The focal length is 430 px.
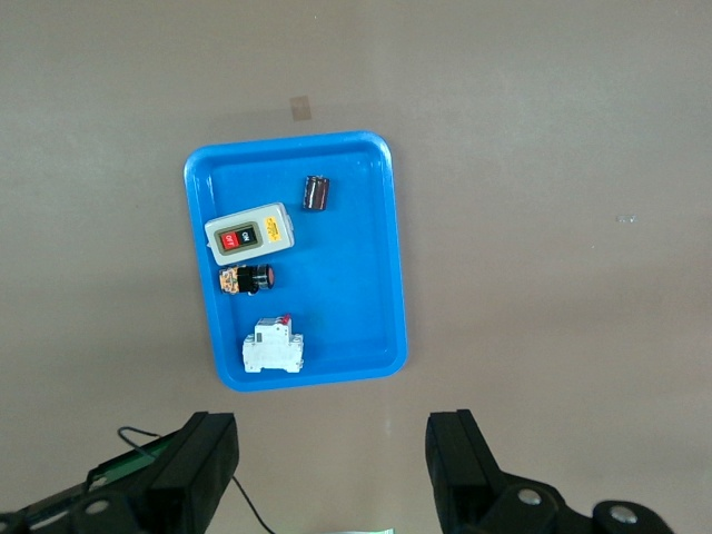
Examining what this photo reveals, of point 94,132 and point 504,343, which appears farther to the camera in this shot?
point 504,343

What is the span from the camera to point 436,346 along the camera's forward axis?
62.9 cm

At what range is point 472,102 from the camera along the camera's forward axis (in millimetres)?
567

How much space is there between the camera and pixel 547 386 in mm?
650

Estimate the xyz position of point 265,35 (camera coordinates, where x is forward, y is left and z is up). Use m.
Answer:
(0.540, 0.119, 0.298)

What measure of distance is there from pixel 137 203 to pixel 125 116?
0.362 ft

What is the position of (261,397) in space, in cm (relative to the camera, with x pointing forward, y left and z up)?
(63.0, 14.3, -18.4)

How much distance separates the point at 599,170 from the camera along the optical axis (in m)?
0.592

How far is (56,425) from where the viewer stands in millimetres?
623

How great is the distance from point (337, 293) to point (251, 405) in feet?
0.693

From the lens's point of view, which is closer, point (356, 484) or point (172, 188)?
point (172, 188)

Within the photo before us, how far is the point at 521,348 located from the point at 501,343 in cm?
3.2

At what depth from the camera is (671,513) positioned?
703 millimetres

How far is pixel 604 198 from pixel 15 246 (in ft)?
2.652

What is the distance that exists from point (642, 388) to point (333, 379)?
0.478 m

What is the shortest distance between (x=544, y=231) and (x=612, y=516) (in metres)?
0.557

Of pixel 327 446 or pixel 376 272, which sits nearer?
pixel 376 272

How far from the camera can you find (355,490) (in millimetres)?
667

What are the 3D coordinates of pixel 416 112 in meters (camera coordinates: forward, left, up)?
(0.566, -0.075, 0.209)

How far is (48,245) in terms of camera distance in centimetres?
57.4

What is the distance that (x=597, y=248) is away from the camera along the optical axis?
2.012 ft
